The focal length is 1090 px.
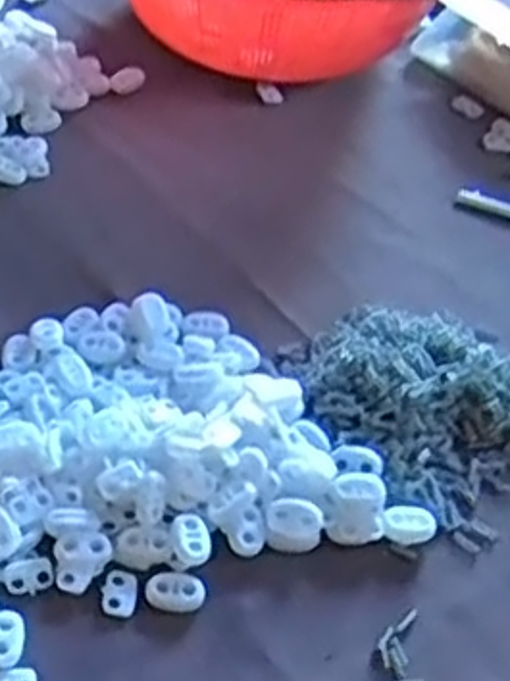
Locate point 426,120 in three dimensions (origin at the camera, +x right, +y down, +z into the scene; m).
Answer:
(0.101, -0.131, 0.682)

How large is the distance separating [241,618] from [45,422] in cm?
12.0

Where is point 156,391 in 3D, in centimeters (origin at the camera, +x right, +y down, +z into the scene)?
(-4.3, 2.3, 47.8)

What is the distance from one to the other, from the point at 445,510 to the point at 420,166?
0.812 ft

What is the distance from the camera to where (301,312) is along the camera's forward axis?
21.42 inches

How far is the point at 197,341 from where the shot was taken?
0.503 metres

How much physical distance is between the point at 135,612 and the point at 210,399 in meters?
0.106

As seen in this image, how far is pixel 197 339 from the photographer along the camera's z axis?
1.656 ft

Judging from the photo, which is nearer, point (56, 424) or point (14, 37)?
point (56, 424)

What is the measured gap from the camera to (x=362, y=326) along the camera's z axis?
1.702ft

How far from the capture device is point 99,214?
580mm

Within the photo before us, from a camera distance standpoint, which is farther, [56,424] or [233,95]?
[233,95]

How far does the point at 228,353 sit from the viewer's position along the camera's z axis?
0.502m

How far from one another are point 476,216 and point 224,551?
272mm

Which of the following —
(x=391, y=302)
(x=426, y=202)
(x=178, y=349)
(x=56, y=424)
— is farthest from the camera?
(x=426, y=202)

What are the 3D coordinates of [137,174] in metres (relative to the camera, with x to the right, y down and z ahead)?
(-0.065, -0.091, 0.604)

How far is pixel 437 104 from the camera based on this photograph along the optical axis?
0.698 m

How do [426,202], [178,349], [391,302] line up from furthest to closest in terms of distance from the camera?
[426,202]
[391,302]
[178,349]

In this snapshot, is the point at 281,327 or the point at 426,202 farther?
the point at 426,202

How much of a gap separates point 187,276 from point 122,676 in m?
0.222

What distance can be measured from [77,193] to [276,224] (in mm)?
108

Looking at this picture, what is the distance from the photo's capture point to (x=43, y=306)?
0.522 m

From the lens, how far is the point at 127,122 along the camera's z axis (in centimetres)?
63.7
